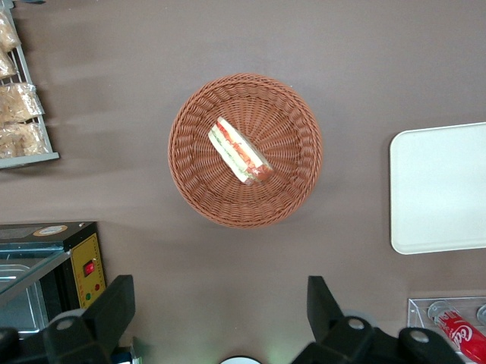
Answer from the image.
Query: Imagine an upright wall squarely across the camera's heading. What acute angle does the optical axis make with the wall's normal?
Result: 78°
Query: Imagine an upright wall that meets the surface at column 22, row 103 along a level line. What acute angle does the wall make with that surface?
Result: 79°
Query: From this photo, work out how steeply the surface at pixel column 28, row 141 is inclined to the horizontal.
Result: 12°
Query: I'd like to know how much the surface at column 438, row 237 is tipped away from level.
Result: 0°
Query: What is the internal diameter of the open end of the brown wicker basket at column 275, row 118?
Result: 27.4 cm
